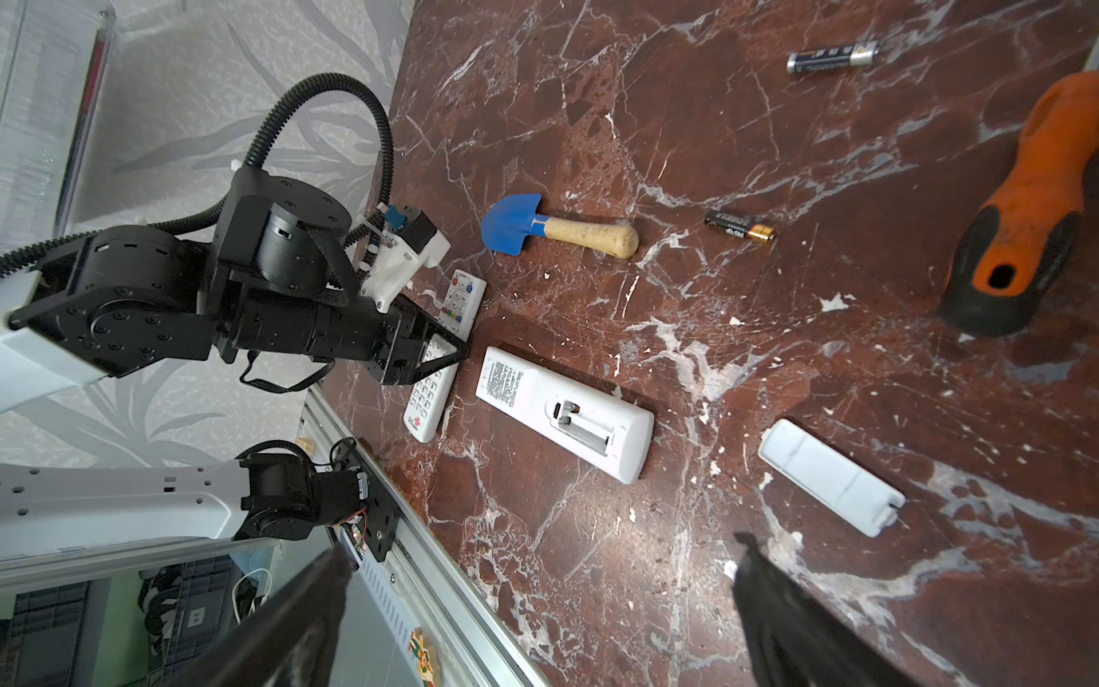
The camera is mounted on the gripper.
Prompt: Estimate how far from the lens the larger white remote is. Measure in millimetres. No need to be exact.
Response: 307

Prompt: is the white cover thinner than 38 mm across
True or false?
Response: true

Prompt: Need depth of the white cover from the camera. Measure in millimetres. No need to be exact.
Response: 202

